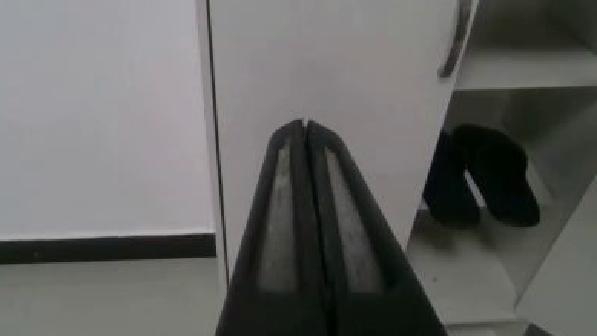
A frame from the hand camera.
**How far does the white shelf located at (534,66) lie from the point of view of this shot? (in meters)**
0.612

**In the actual world, the white shelf located at (534,66) is how far from the spot at pixel (484,168)? (in meters)**
0.205

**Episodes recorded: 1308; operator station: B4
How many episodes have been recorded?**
1308 episodes

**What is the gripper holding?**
Nothing

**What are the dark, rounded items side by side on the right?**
They look like a pair of dark slippers.

**Given the spot at pixel (421,246) and the spot at pixel (530,249), return the one closer to the camera.**
spot at pixel (530,249)

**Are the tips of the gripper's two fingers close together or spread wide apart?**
The tips of the two fingers are close together.

**Compared to the spot at pixel (115,0), how much farther from the lens is the spot at pixel (484,168)? (in meters)**
0.110

